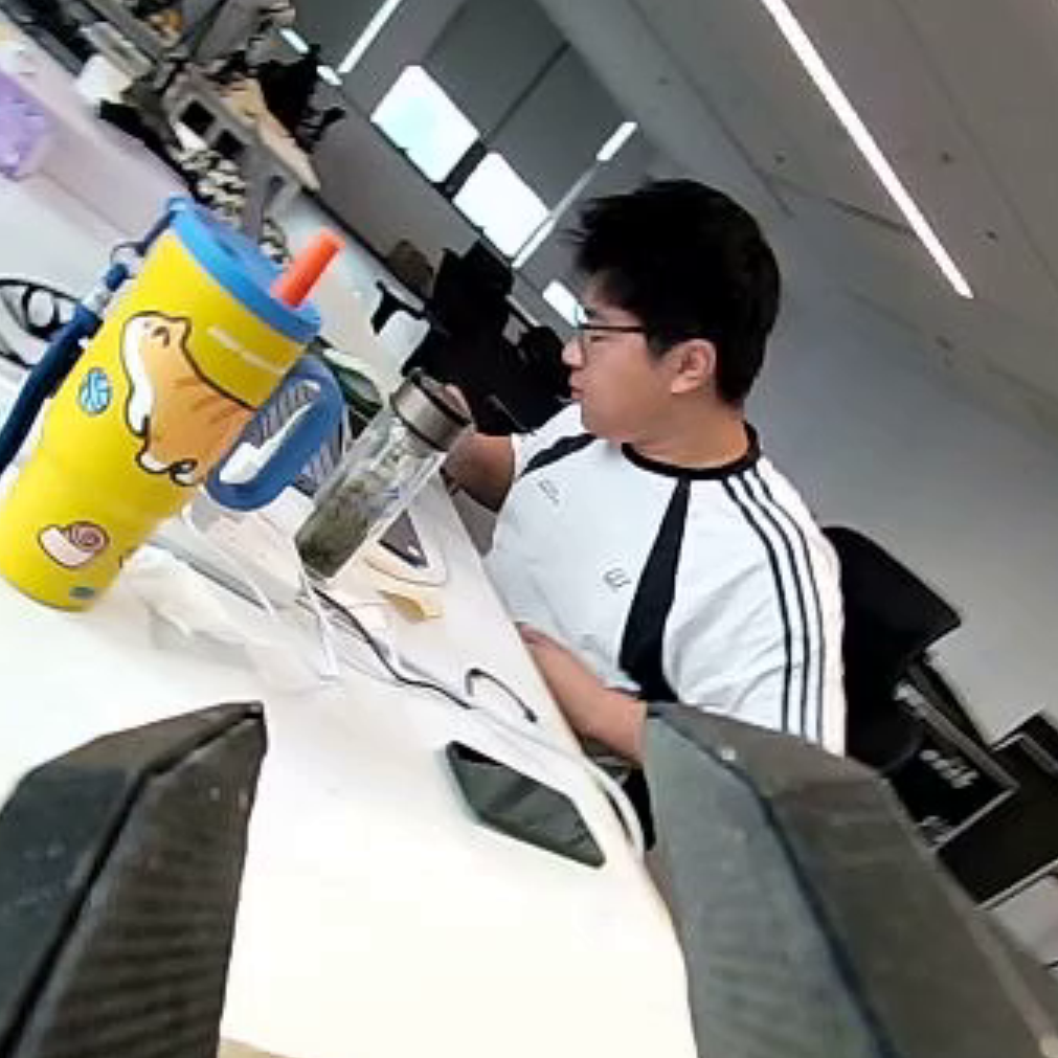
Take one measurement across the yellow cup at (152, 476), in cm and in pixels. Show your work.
Actual size ≈ 19.6 cm
Edge pixels: (71, 606), (272, 287)
Size in the image = √((272 - 71)² + (606 - 287)²) = 377 px
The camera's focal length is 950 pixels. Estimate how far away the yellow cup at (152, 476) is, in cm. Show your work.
Depth = focal length · actual size / size in the image = 950 · 19.6 / 377 = 49.4 cm
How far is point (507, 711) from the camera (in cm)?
81.3
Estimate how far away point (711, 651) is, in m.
1.010
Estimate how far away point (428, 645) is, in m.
0.807
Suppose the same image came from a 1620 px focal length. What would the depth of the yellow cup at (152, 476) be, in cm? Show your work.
Depth = focal length · actual size / size in the image = 1620 · 19.6 / 377 = 84.2 cm
